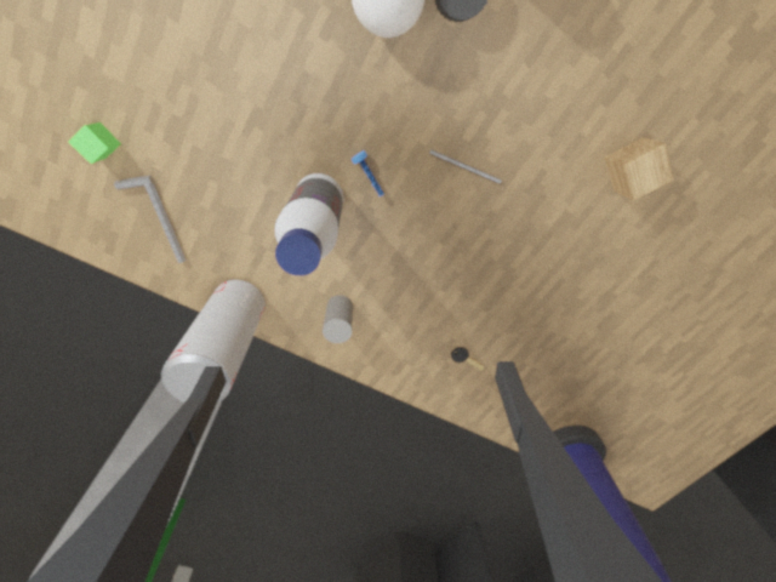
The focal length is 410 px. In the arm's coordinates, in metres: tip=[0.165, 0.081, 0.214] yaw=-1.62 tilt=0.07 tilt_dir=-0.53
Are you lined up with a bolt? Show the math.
Bolt: at (367, 171)
Spot straight below the gripper: (365, 178)
Gap right in the picture ≈ 0.003 m
Gap up in the picture ≈ 0.008 m
Picture right, in the arm's axes = (cos(yaw), sin(yaw)) = (cos(-1.62), sin(-1.62)) = (-0.049, -0.999)
Picture up, in the arm's axes = (-sin(yaw), cos(yaw)) = (0.999, -0.049)
Move = gap right × picture right + gap up × picture up = 0.003 × (-0.049, -0.999) + 0.008 × (0.999, -0.049) = (0.008, -0.003) m
New position = tip + move = (0.165, 0.081) + (0.008, -0.003) = (0.173, 0.078) m
Length of the move = √(0.008² + (-0.003)²) = 0.009 m
Lined up (within 0.02 m)? 0.009 < 0.02, so yes
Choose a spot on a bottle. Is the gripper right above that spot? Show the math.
Bottle: at (308, 224)
Spot straight below the gripper: (365, 178)
Gap right in the picture ≈ -0.039 m
Gap up in the picture ≈ -0.004 m
Picture right, in the arm's axes = (cos(yaw), sin(yaw)) = (cos(-1.62), sin(-1.62)) = (-0.049, -0.999)
Picture up, in the arm's axes = (-sin(yaw), cos(yaw)) = (0.999, -0.049)
Move = gap right × picture right + gap up × picture up = -0.039 × (-0.049, -0.999) + (-0.004) × (0.999, -0.049) = (-0.002, 0.039) m
New position = tip + move = (0.165, 0.081) + (-0.002, 0.039) = (0.163, 0.120) m
Length of the move = √((-0.002)² + 0.039²) = 0.039 m
Lined up (within 0.02 m)? 0.039 ≥ 0.02, so no
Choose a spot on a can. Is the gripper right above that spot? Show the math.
Can: at (216, 338)
Spot straight below the gripper: (365, 178)
Gap right in the picture ≈ -0.126 m
Gap up in the picture ≈ -0.103 m
Picture right, in the arm's axes = (cos(yaw), sin(yaw)) = (cos(-1.62), sin(-1.62)) = (-0.049, -0.999)
Picture up, in the arm's axes = (-sin(yaw), cos(yaw)) = (0.999, -0.049)
Move = gap right × picture right + gap up × picture up = -0.126 × (-0.049, -0.999) + (-0.103) × (0.999, -0.049) = (-0.097, 0.131) m
New position = tip + move = (0.165, 0.081) + (-0.097, 0.131) = (0.068, 0.212) m
Length of the move = √((-0.097)² + 0.131²) = 0.163 m
Lined up (within 0.02 m)? 0.163 ≥ 0.02, so no
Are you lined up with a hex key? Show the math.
Hex key: at (158, 207)
Spot straight below the gripper: (365, 178)
Gap right in the picture ≈ -0.194 m
Gap up in the picture ≈ -0.022 m
Picture right, in the arm's axes = (cos(yaw), sin(yaw)) = (cos(-1.62), sin(-1.62)) = (-0.049, -0.999)
Picture up, in the arm's axes = (-sin(yaw), cos(yaw)) = (0.999, -0.049)
Move = gap right × picture right + gap up × picture up = -0.194 × (-0.049, -0.999) + (-0.022) × (0.999, -0.049) = (-0.012, 0.195) m
New position = tip + move = (0.165, 0.081) + (-0.012, 0.195) = (0.153, 0.276) m
Length of the move = √((-0.012)² + 0.195²) = 0.195 m
Lined up (within 0.02 m)? 0.195 ≥ 0.02, so no
